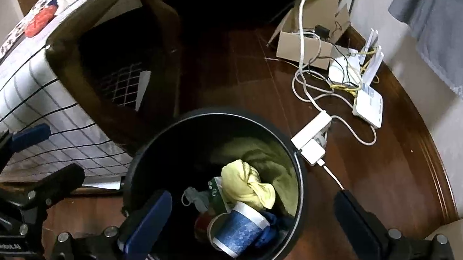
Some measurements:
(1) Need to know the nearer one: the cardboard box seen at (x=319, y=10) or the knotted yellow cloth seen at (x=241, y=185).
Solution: knotted yellow cloth
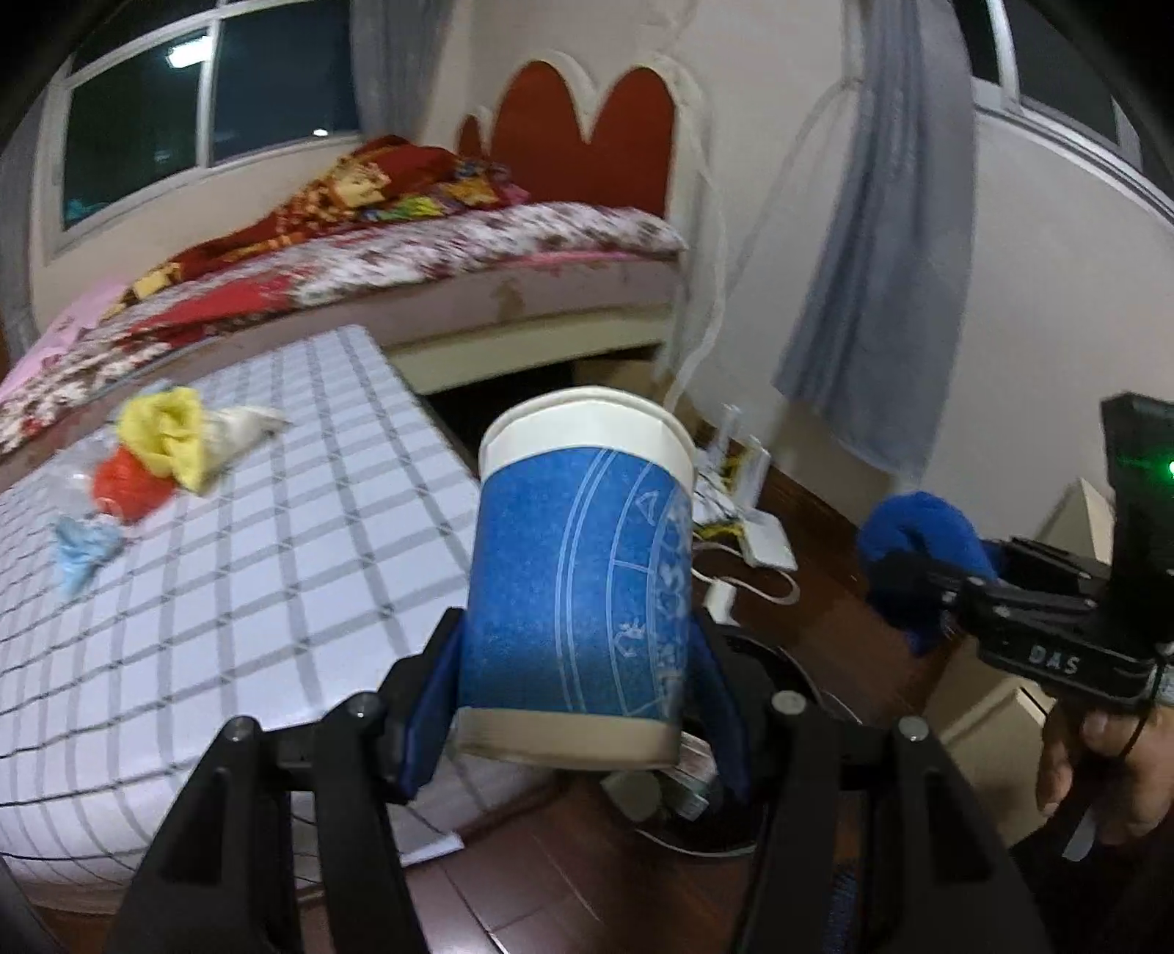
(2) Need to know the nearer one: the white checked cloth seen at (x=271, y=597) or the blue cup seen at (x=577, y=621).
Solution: blue cup
